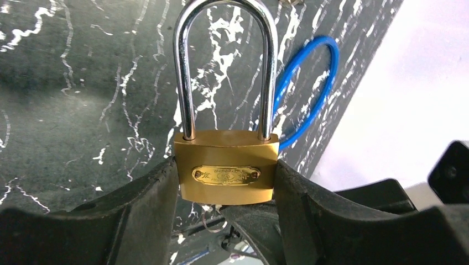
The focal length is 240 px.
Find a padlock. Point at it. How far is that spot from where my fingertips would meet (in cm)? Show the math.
Where the fingertips would meet: at (226, 163), depth ≈ 14.9 cm
Padlock: at (225, 158), depth ≈ 12.7 cm
Forward = object depth - fingertip depth = 12.7 - 14.9 = -2.2 cm
Right of the fingertips ≈ 0.0 cm
Down from the fingertips ≈ -0.5 cm
Straight-line distance = √(forward² + right² + down²) = √((-2.2)² + 0.0² + (-0.5)²) = 2.3 cm
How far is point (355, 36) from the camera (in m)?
0.46
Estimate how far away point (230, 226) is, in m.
0.46
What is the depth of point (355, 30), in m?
0.45
